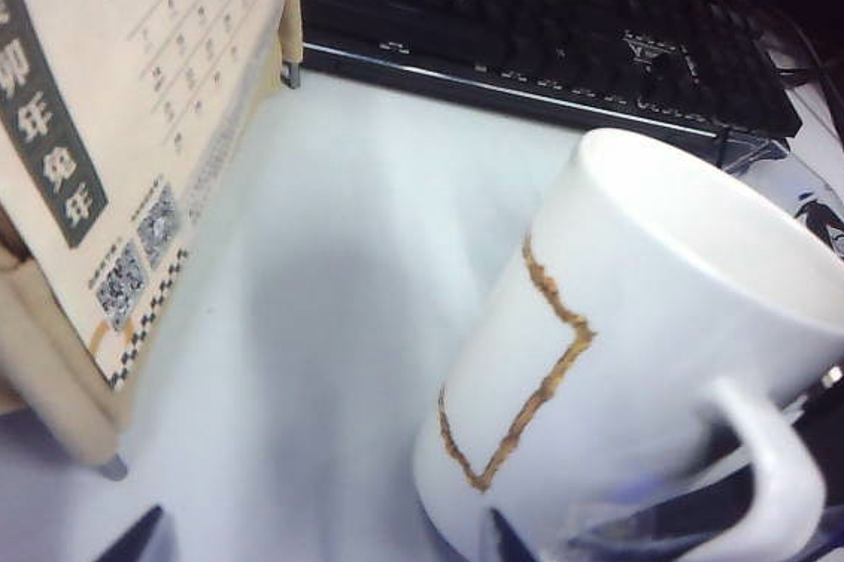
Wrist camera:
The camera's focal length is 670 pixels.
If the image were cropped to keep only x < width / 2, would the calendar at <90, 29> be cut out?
No.
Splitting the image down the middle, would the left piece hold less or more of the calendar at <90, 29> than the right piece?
More.
